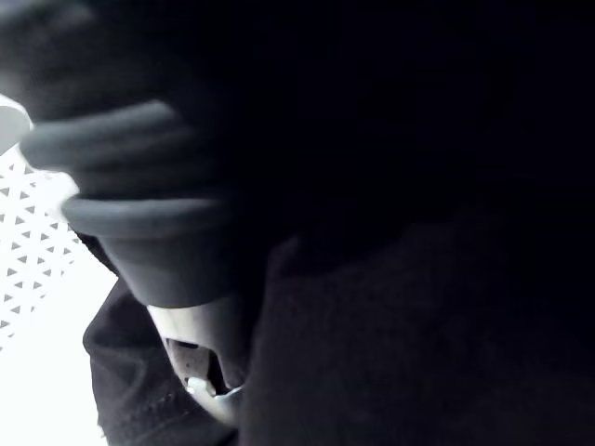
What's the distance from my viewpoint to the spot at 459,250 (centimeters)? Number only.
6.0

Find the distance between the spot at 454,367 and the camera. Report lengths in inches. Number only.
2.1

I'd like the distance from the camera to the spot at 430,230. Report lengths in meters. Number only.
0.062

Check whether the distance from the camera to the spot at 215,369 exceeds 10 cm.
No.

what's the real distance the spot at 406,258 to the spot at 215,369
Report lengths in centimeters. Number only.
5.2

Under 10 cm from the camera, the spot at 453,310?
Yes.

